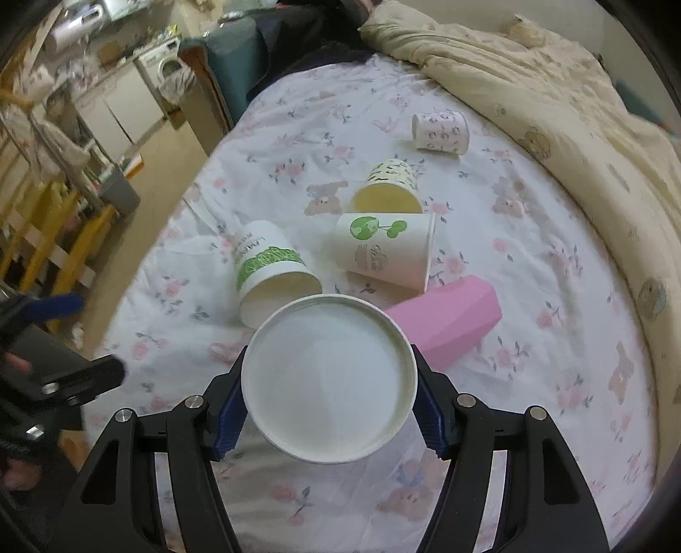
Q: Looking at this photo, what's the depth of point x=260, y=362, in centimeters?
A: 9.1 cm
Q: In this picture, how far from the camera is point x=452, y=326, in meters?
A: 0.162 m
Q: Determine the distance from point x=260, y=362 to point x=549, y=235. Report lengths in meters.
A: 0.332 m
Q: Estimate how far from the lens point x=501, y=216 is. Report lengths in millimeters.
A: 260 mm
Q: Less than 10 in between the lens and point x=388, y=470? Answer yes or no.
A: yes
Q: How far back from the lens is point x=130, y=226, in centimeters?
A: 109.5 cm
